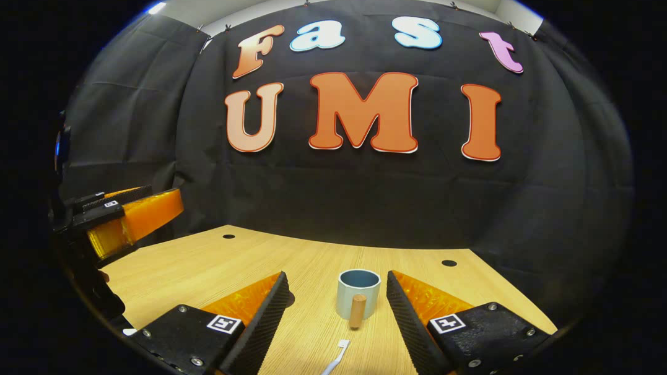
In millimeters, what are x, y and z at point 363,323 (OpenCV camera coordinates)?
(52, 277, 273)

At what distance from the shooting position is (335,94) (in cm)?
57.2

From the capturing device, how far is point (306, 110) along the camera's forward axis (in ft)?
2.015

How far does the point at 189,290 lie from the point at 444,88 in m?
0.933

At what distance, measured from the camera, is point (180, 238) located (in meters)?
0.590

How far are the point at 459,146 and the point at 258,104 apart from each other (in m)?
0.724

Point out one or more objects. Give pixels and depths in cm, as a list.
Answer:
- cup [358, 288]: 27.1 cm
- wooden desktop [199, 270]: 39.6 cm

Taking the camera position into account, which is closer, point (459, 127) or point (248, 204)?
point (459, 127)

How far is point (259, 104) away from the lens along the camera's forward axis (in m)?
0.660

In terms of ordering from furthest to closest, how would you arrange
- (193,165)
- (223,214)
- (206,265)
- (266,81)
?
(223,214) > (193,165) > (266,81) > (206,265)

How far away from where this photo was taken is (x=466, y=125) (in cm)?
48.8

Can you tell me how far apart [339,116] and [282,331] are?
640 mm

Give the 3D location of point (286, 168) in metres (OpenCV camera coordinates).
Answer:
(-0.166, -0.078, 0.686)

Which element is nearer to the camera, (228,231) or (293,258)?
(293,258)

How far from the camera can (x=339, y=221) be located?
0.682 metres

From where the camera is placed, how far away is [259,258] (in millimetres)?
540

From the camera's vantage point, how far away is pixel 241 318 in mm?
75

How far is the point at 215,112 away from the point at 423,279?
3.477 feet
